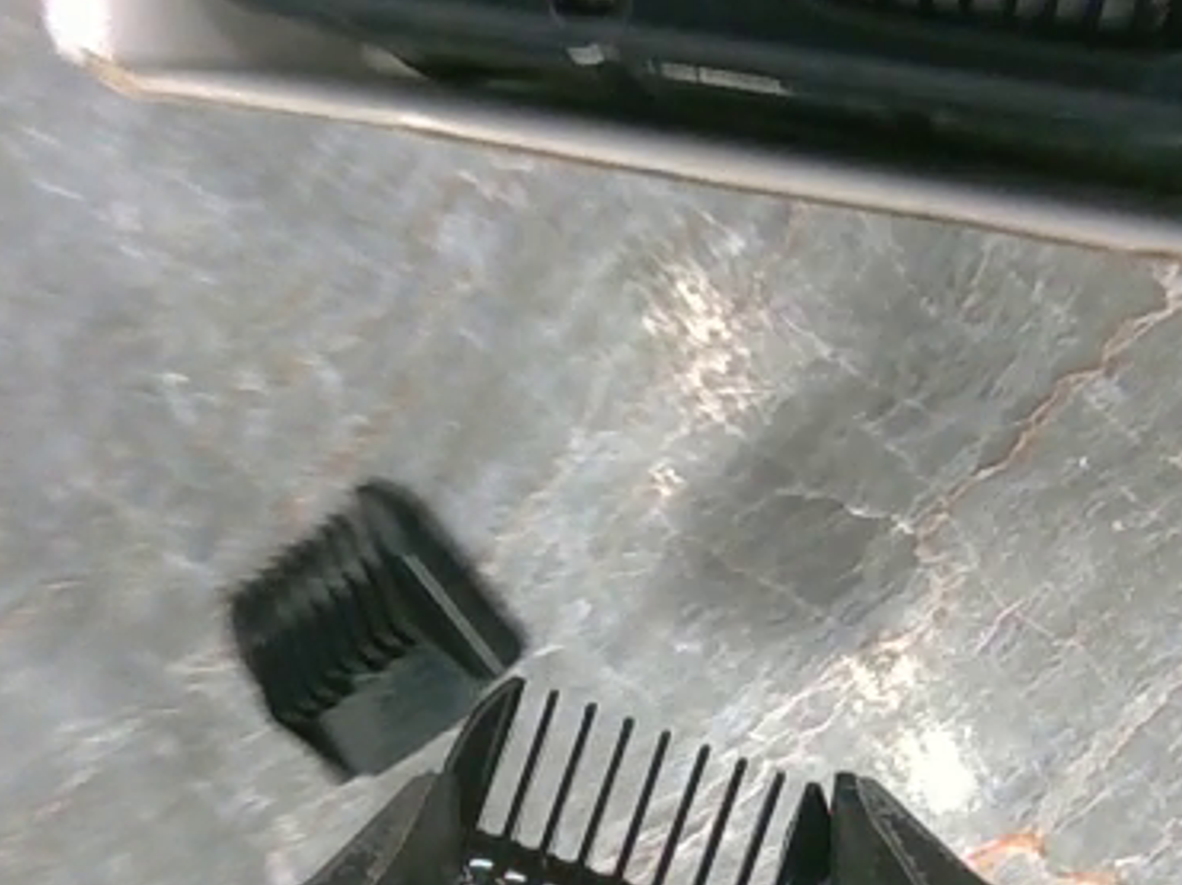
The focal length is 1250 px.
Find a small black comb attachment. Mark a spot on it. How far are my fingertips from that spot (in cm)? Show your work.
Where the fingertips would meet: pixel (652, 807), depth ≈ 14.9 cm
Small black comb attachment: pixel (372, 637), depth ≈ 22.6 cm
Ahead = object depth − fingertip depth = 22.6 − 14.9 = 7.7 cm
Right of the fingertips ≈ -5.2 cm
Down from the fingertips ≈ -2.0 cm
Straight-line distance = √(ahead² + right² + down²) = √(7.7² + (-5.2)² + (-2.0)²) = 9.5 cm
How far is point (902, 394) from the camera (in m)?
0.20
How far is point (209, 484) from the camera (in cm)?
23.6
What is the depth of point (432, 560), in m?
0.22
